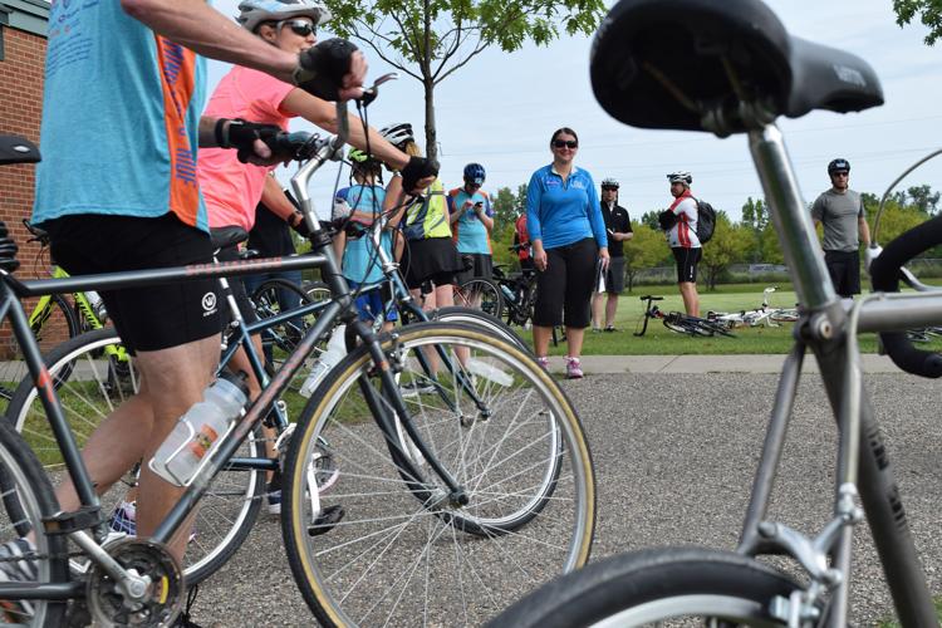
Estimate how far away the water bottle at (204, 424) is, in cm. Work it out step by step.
Endpoints: (240, 378), (163, 479)
Real span ≈ 30.7 cm
Span in pixels = √((240 - 163)² + (479 - 378)²) = 127 px
Focal length ≈ 910 px
Distance from the camera = focal length · real span / span in pixels = 910 · 30.7 / 127 = 220.0 cm
